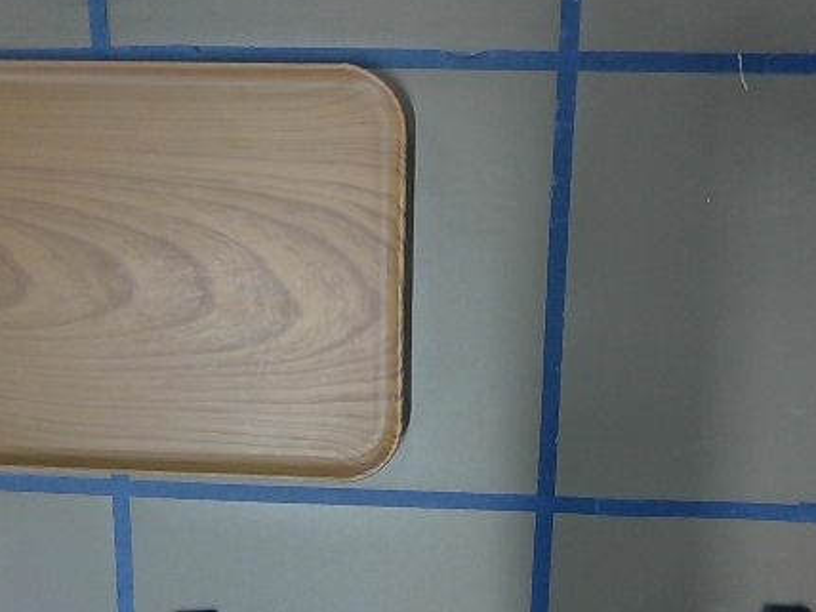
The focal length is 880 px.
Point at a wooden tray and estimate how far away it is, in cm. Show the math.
Pixel: (115, 265)
Opposite edges: (115, 467), (119, 63)
Span in the image = sqrt((119 - 115)^2 + (467 - 63)^2) = 404 px
Real span: about 22.4 cm
Distance = focal length * real span / span in the image = 880 * 22.4 / 404 = 48.8 cm
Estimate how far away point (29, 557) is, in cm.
51.8
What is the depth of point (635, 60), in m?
0.447
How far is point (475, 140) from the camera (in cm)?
45.9
